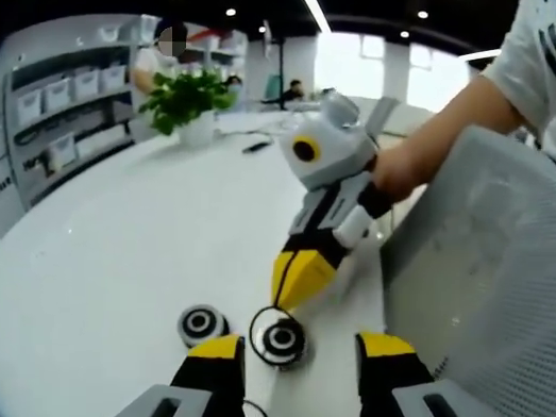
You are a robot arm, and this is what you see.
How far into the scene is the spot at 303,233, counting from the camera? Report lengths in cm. 19.4 cm
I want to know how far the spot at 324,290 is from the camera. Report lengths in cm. 21.0 cm
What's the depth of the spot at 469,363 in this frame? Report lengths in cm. 8.9 cm
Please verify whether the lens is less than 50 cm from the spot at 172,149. No
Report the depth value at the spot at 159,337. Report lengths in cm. 16.2 cm
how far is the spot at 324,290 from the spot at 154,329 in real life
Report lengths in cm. 17.4 cm
